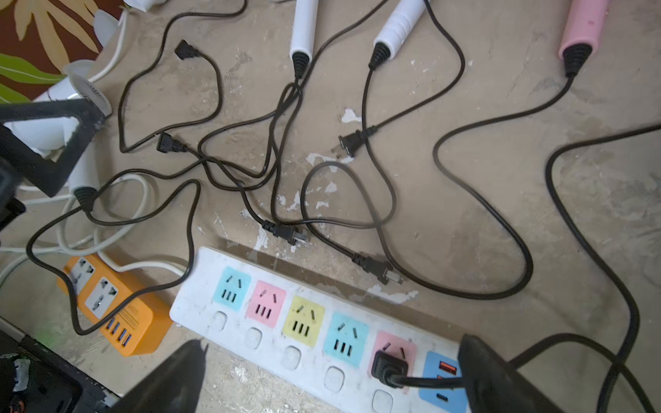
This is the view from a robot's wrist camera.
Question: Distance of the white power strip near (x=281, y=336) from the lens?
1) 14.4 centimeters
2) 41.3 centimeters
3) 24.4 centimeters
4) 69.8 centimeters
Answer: 3

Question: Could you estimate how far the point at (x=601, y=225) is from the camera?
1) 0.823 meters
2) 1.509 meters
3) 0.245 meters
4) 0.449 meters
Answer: 3

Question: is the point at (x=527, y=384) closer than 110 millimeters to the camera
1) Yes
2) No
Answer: 1

